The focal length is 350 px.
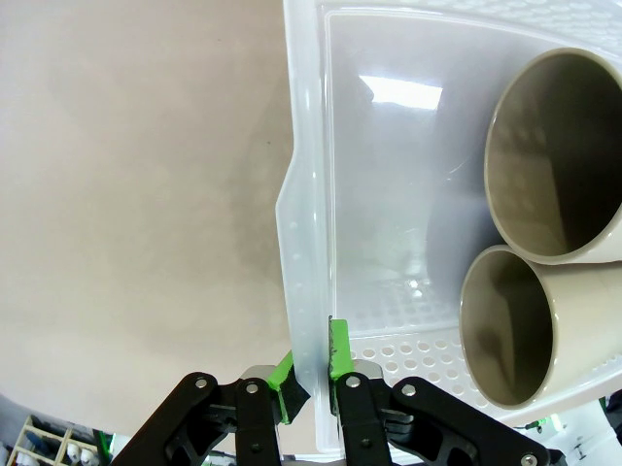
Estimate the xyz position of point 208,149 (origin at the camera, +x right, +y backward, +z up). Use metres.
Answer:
(-0.049, -0.160, 0.043)

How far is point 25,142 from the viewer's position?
15.0cm

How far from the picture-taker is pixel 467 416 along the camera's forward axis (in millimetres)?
79

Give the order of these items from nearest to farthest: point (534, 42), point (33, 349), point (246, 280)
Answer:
1. point (534, 42)
2. point (246, 280)
3. point (33, 349)

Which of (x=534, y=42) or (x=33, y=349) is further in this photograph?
(x=33, y=349)

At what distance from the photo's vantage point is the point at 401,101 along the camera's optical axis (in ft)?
0.49

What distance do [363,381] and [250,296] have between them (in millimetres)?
119

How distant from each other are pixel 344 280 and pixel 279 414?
10.6 cm

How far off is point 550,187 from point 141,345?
0.29 meters

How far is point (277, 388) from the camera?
4.11 inches

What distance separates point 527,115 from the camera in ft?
0.48

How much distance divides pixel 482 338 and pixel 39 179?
0.917 ft

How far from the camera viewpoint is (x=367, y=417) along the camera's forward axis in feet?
0.28

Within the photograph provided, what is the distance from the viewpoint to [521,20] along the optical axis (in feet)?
0.41

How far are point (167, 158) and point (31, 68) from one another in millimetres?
100

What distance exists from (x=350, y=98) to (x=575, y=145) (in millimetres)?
132

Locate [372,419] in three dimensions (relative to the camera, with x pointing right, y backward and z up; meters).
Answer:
(0.016, -0.084, -0.048)

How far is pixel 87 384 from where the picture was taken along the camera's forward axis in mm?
258

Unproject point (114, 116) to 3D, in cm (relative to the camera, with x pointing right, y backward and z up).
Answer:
(-9.7, -14.8, 6.0)

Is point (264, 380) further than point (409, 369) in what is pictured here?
No

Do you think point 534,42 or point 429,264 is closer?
point 534,42

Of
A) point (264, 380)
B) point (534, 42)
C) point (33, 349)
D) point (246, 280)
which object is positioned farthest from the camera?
point (33, 349)

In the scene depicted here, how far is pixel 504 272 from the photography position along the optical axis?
18.5 cm
